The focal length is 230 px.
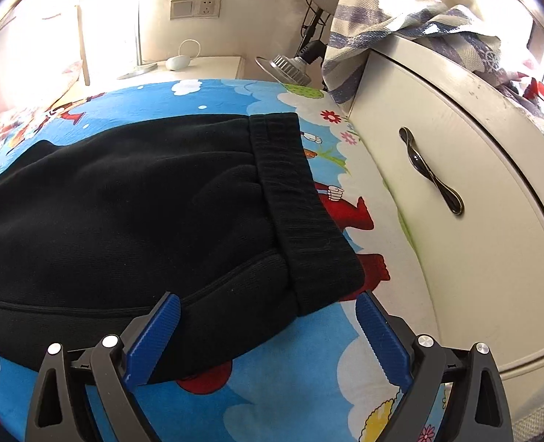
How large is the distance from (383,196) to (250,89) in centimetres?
29.2

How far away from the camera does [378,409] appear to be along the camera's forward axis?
107 millimetres

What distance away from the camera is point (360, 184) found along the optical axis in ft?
0.793

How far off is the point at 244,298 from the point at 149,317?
50 millimetres

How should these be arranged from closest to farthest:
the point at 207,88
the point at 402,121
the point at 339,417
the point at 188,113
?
the point at 339,417
the point at 402,121
the point at 188,113
the point at 207,88

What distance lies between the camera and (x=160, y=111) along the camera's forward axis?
0.924 ft

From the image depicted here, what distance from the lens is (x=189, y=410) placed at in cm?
9.6

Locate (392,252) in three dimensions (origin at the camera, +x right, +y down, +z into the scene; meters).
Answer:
(0.114, 0.029, 0.192)

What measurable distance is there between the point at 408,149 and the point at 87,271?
0.292m

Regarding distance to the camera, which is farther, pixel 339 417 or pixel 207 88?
pixel 207 88

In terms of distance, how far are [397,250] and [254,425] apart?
0.192 meters

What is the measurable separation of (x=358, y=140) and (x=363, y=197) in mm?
123

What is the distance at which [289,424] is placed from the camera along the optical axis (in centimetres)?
10.0

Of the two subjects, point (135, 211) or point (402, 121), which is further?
point (402, 121)

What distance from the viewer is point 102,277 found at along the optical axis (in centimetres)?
10.8

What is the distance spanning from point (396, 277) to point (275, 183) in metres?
0.135

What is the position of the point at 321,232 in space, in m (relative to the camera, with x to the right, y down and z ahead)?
(0.030, 0.006, 0.134)

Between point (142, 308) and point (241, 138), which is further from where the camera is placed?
point (241, 138)

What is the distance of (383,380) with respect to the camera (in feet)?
0.399

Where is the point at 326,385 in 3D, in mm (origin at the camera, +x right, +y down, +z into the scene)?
(37, 109, 119)

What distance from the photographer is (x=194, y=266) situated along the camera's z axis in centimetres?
12.4

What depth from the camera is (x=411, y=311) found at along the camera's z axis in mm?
158

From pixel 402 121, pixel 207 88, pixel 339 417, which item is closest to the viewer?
pixel 339 417
